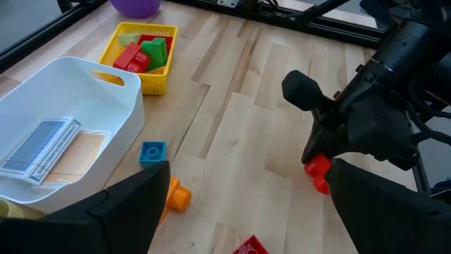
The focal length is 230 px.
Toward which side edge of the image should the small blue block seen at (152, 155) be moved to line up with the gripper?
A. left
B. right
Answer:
B. right
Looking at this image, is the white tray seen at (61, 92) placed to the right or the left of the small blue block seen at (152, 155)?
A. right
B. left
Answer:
B. left
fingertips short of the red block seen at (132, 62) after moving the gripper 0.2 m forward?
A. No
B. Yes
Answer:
B. Yes
